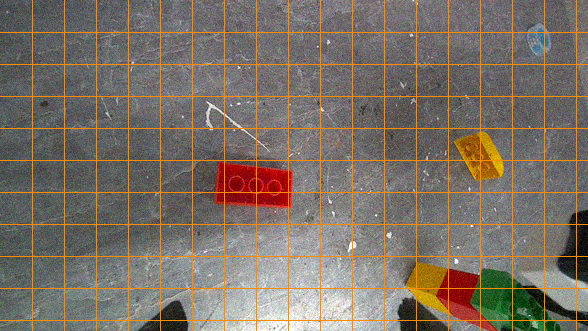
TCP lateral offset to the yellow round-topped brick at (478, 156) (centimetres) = right by 25.1
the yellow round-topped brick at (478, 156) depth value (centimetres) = 30.6
